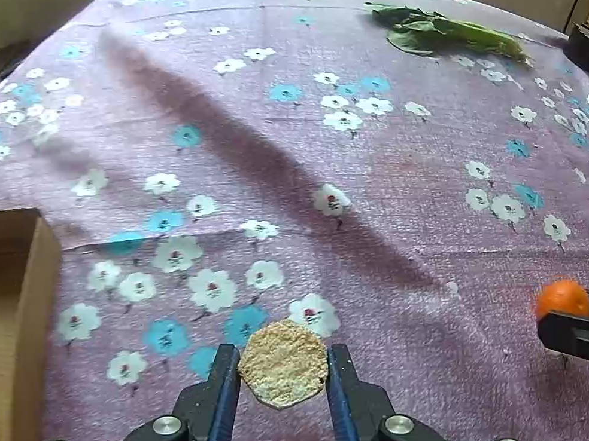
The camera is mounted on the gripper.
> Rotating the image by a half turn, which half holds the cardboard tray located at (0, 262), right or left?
right
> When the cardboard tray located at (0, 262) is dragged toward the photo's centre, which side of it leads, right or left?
right
